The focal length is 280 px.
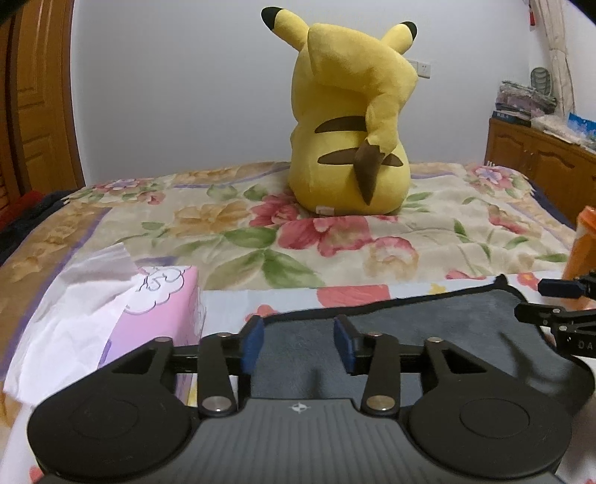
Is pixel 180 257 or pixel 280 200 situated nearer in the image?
pixel 180 257

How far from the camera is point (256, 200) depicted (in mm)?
538

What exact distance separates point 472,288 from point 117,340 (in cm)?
33.3

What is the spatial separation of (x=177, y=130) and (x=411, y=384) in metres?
1.506

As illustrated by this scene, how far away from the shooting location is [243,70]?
112.8cm

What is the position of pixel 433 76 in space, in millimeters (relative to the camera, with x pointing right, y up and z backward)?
(748, 1034, -1192)

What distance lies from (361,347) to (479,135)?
1912mm

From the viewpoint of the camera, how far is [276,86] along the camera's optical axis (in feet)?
3.925

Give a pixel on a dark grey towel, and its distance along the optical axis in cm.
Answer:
(428, 328), 22.2 cm

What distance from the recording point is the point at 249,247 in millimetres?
391

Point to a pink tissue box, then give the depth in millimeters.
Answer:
(148, 317), 160 millimeters

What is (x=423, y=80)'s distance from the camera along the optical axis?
1210 millimetres

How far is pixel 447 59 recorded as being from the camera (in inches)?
44.20

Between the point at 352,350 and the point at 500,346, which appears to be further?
the point at 500,346

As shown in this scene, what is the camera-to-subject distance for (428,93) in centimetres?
125.1

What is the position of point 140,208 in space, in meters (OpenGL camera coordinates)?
(-0.333, 0.102, -0.497)

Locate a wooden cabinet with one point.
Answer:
(539, 164)

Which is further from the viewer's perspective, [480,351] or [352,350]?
[480,351]

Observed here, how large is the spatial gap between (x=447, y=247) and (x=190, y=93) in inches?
53.91

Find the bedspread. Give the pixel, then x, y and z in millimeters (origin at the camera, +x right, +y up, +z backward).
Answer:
[231, 220], at (-122, 66, -471)

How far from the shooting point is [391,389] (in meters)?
0.065

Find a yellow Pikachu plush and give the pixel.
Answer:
(350,126)
